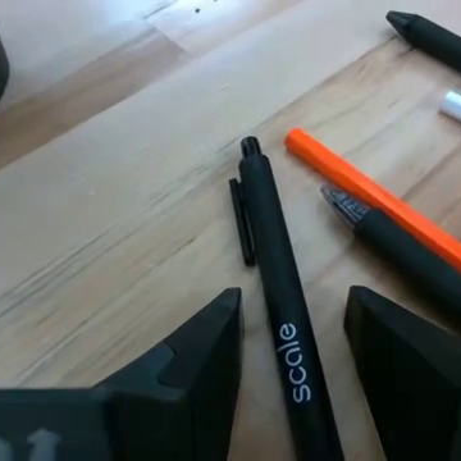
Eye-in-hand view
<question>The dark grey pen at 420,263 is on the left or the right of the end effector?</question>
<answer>Right.</answer>
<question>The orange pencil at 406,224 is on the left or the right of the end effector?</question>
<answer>Right.</answer>
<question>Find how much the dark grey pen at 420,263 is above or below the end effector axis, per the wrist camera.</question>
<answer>Up by 1.2 cm.</answer>
